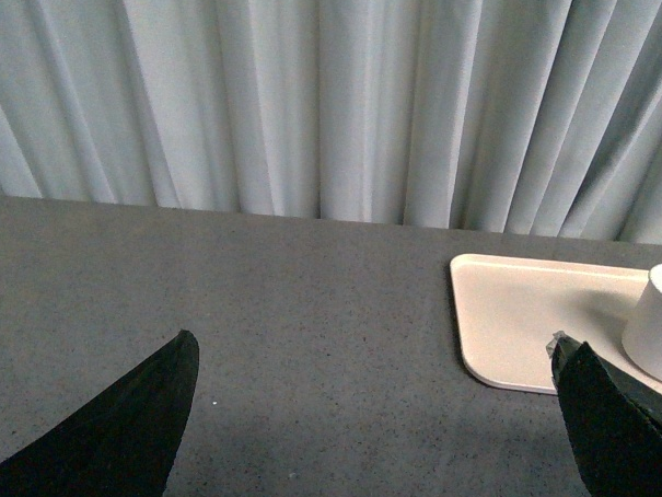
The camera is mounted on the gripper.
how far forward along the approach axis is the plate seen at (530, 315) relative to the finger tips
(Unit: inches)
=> Roughly 12.2 inches.
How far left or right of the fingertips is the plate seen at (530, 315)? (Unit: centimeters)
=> 21.2 centimeters right.
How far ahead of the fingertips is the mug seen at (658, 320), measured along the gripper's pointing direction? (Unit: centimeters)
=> Roughly 21.8 centimeters.
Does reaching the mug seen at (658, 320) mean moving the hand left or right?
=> Right.
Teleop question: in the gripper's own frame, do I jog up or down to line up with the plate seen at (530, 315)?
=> Down.
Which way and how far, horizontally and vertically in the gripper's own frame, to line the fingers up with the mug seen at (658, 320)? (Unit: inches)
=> 10.7 inches right, 6.5 inches down.
